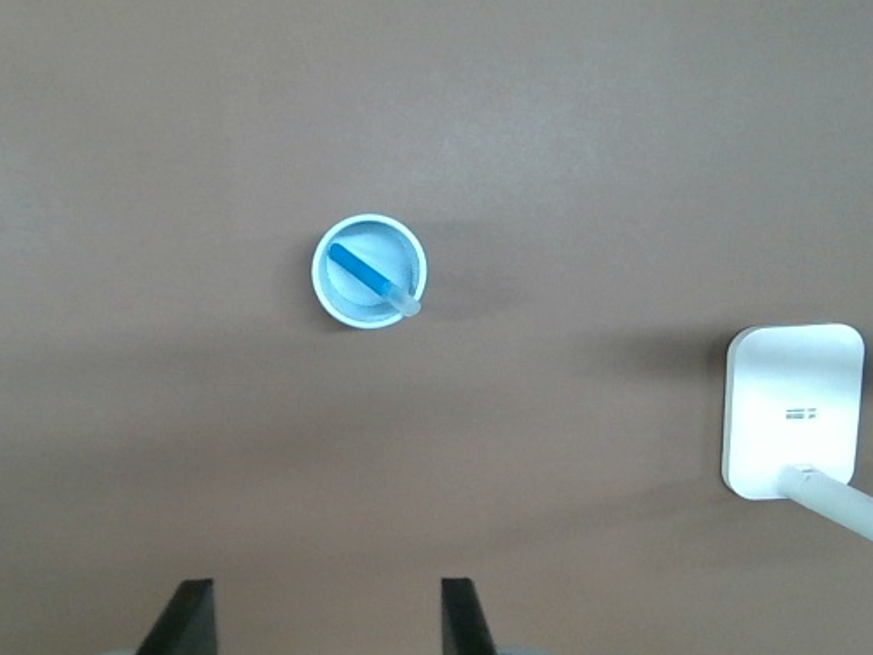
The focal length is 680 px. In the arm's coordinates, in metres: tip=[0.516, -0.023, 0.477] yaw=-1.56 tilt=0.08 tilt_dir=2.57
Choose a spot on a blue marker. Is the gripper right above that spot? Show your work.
Blue marker: pixel (407, 306)
Going straight down, the gripper lands at: (378, 335)
Error right in the image ≈ 0.026 m
Error up in the image ≈ 0.038 m
Image right, in the arm's axes = (cos(yaw), sin(yaw)) = (cos(-1.56), sin(-1.56)) = (0.011, -1.000)
Image up, in the arm's axes = (-sin(yaw), cos(yaw)) = (1.000, 0.011)
Move = error right × image right + error up × image up = 0.026 × (0.011, -1.000) + 0.038 × (1.000, 0.011) = (0.038, -0.026) m
New position = tip + move = (0.516, -0.023) + (0.038, -0.026) = (0.554, -0.049) m
Distance to move = √(0.038² + (-0.026)²) = 0.046 m
Lined up (within 0.02 m)? 0.046 ≥ 0.02, so no
